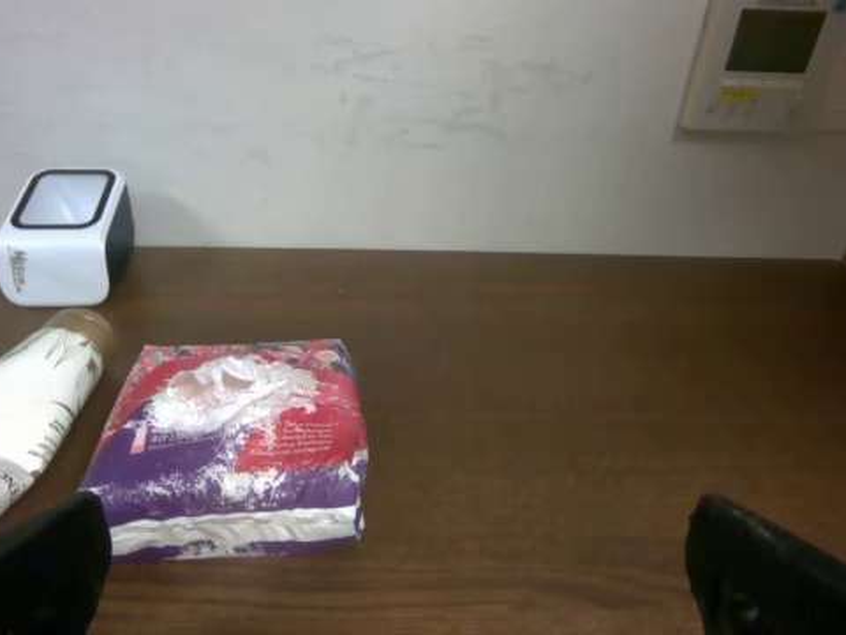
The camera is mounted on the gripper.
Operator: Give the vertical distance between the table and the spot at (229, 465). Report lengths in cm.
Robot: about 5.7 centimeters
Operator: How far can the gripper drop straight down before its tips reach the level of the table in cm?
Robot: about 17.1 centimeters
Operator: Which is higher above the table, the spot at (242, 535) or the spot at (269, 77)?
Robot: the spot at (269, 77)
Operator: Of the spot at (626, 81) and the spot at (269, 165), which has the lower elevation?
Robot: the spot at (269, 165)
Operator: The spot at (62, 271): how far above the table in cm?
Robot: about 3.5 centimeters
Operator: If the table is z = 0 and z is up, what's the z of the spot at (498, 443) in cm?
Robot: about 0.0 centimeters
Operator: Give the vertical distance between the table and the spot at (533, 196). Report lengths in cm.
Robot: about 6.7 centimeters
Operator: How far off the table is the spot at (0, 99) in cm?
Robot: about 14.8 centimeters
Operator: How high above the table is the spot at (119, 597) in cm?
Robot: about 0.0 centimeters
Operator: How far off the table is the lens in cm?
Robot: about 24.7 centimeters
